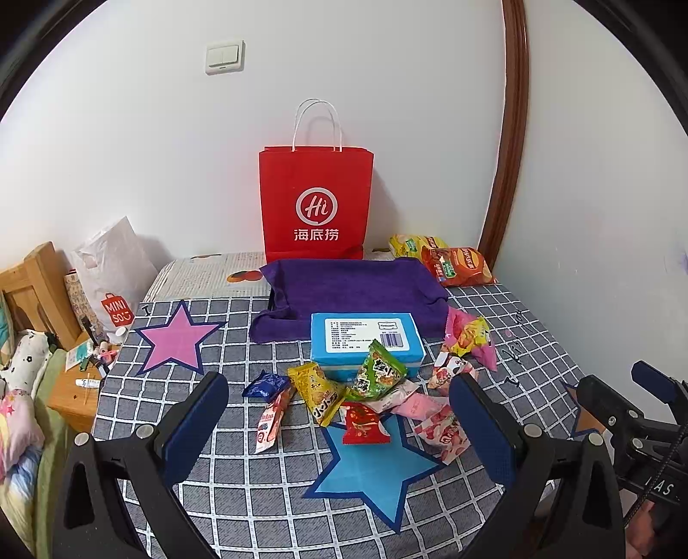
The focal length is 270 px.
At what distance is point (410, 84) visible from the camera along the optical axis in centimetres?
47.6

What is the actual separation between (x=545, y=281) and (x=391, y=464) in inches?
26.08

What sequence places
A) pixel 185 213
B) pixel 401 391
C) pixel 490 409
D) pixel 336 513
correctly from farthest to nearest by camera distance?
pixel 185 213 → pixel 401 391 → pixel 336 513 → pixel 490 409

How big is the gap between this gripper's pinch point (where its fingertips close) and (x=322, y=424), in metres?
0.21

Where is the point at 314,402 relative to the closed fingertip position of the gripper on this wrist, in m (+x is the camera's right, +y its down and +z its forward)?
(-0.029, 0.092, 0.175)

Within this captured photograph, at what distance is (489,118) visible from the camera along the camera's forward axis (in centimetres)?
54.6

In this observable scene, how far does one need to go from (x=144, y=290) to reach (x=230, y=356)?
0.36m

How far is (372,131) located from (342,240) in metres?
0.29

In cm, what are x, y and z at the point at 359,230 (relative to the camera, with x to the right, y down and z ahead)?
(4.5, -14.9, 56.5)

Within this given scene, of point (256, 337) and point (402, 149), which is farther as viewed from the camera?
point (402, 149)

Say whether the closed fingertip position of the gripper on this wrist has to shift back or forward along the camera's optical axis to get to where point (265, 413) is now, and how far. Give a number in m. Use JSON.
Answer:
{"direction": "forward", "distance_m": 0.160}

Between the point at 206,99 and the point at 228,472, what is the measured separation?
0.69 m

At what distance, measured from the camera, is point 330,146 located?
551mm

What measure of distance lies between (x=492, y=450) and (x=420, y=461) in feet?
0.82

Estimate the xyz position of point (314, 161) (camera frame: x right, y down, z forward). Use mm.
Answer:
(-46, -261, 453)

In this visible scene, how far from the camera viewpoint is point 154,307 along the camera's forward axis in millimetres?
441

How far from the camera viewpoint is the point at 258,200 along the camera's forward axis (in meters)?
0.59

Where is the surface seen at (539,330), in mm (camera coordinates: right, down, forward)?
(453, 73, 468)

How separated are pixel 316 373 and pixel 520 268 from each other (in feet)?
2.37

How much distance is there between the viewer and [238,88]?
417mm

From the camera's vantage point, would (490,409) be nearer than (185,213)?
Yes

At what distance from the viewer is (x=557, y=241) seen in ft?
1.71

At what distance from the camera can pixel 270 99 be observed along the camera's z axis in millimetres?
453

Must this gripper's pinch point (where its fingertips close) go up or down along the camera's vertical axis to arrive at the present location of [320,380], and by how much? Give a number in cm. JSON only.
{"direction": "down", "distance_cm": 6.3}

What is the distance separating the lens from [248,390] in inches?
12.85

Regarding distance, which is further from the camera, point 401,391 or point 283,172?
point 283,172

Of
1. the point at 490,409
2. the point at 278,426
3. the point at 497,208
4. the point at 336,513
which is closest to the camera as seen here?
the point at 490,409
